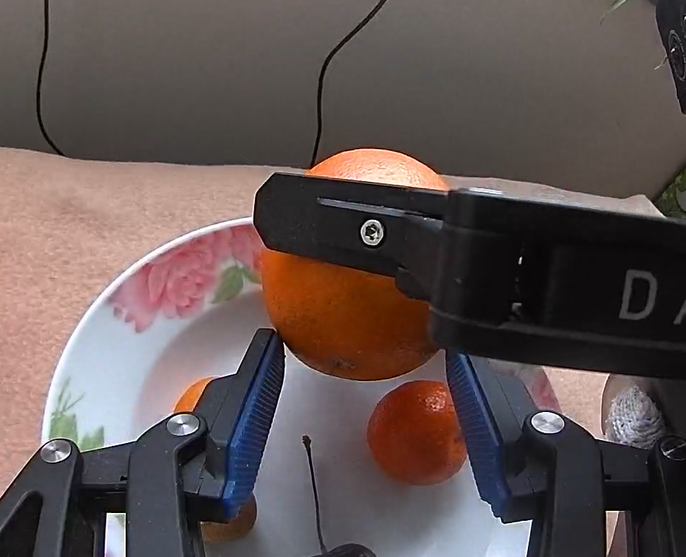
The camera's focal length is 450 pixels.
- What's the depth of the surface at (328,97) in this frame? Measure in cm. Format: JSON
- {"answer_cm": 34.8}
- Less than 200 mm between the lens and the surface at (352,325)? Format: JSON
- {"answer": true}
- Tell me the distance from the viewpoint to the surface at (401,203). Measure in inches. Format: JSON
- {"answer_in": 3.1}
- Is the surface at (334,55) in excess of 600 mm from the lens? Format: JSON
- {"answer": false}
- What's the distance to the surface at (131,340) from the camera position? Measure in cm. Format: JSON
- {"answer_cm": 13.2}
